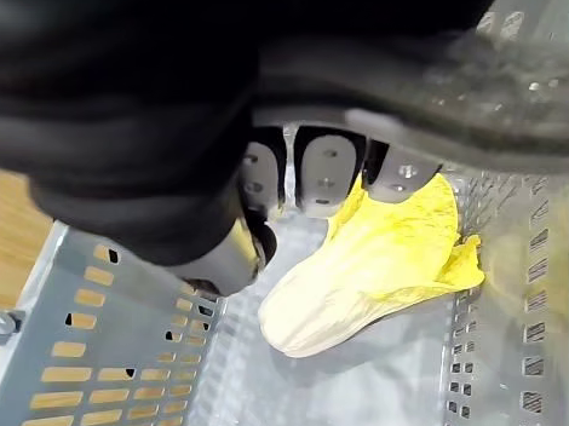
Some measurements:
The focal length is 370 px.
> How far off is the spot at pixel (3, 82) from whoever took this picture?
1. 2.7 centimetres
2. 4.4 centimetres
2.
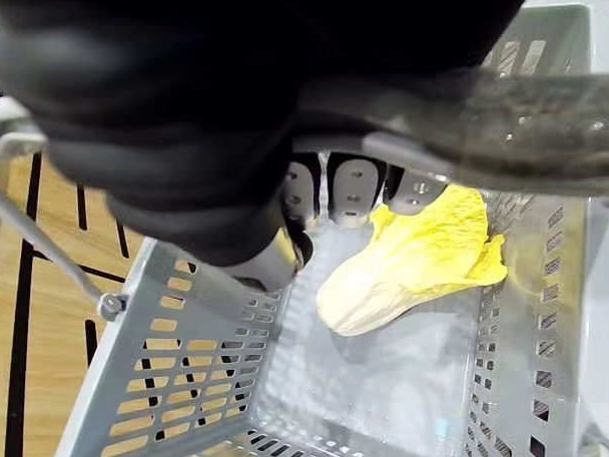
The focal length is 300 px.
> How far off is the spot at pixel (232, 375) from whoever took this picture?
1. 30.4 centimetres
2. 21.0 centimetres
1.
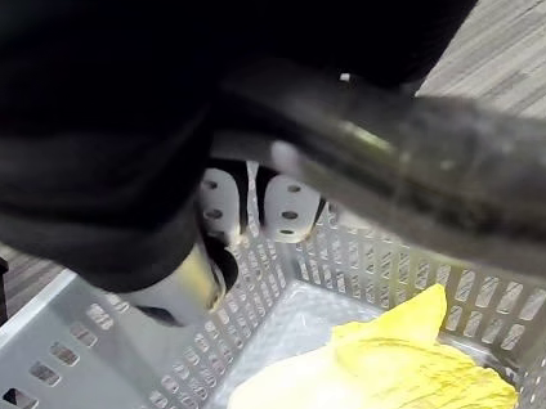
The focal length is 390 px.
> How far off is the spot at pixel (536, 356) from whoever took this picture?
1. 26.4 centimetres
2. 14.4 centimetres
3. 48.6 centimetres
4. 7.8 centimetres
1.
